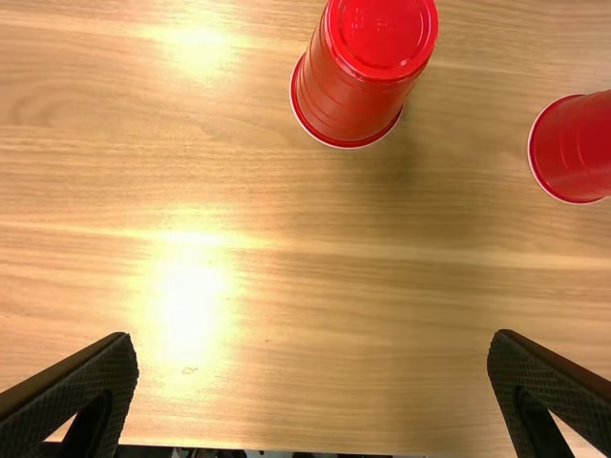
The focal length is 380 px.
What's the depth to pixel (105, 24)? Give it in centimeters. 29.5
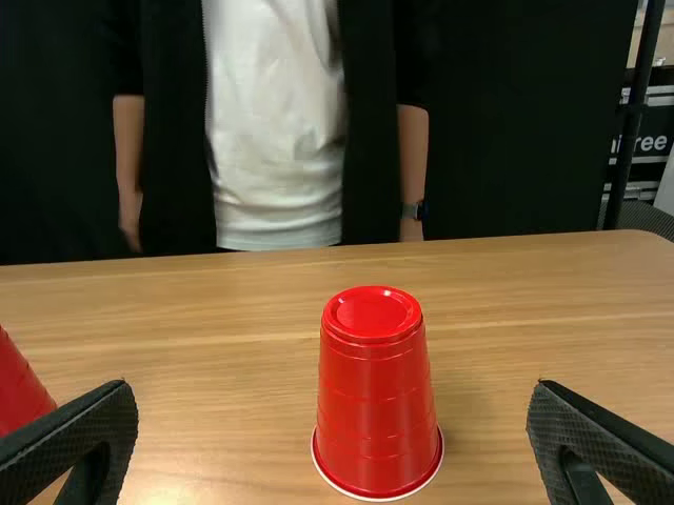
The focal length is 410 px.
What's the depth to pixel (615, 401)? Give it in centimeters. 31.7
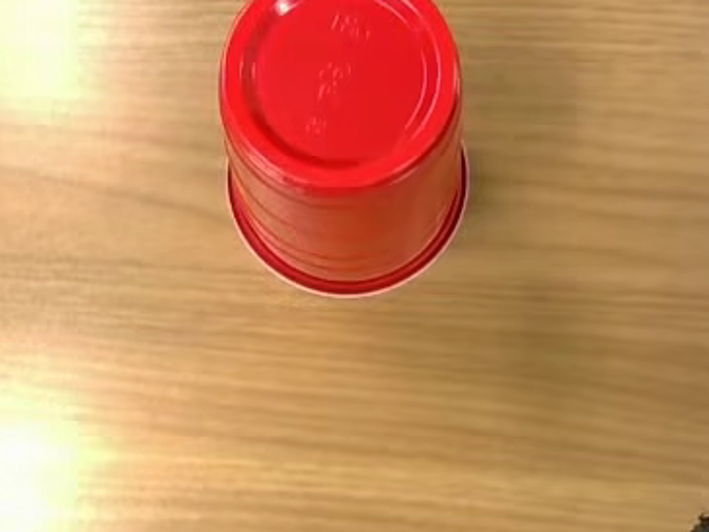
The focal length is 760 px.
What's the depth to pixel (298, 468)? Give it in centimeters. 29.3
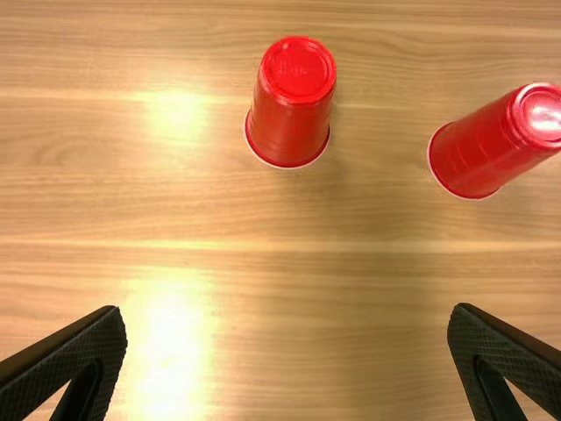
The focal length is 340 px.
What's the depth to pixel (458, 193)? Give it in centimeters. 38.4
